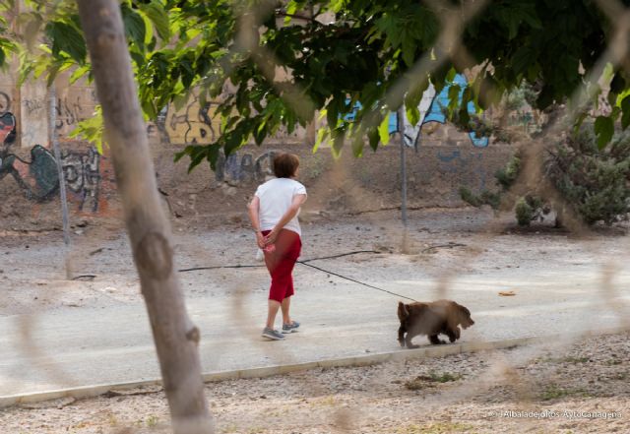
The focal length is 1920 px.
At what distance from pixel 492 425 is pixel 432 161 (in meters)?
21.4

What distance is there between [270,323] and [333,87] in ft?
16.2

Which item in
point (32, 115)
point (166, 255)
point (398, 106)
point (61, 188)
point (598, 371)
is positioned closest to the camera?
point (166, 255)

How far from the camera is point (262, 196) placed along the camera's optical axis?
11.7 meters

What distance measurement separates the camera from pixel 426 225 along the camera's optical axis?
25859 millimetres

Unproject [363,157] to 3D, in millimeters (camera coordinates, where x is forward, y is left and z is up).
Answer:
(27187, -690, 837)

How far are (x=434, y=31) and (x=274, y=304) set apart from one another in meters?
5.85

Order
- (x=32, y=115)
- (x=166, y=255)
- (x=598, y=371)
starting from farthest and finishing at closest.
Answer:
(x=32, y=115) > (x=598, y=371) > (x=166, y=255)

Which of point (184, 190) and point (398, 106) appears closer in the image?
point (398, 106)

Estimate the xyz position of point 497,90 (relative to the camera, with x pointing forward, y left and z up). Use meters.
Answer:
(7.87, -0.75, 0.52)

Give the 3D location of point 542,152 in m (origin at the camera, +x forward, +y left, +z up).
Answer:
(24.33, -2.89, 0.82)

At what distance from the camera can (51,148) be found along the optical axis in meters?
24.1

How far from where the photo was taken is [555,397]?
8.24 m

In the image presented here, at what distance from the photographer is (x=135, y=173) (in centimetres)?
221

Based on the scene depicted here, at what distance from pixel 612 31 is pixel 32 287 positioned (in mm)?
10984

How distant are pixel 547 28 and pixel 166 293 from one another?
4160 mm

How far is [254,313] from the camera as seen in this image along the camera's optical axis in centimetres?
1405

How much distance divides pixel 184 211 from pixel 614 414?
1843 centimetres

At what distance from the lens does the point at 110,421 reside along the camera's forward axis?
8227 mm

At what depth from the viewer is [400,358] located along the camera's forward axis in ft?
34.5

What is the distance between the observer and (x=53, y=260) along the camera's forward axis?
67.6 feet

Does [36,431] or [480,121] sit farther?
[480,121]

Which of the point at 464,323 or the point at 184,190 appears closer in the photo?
the point at 464,323
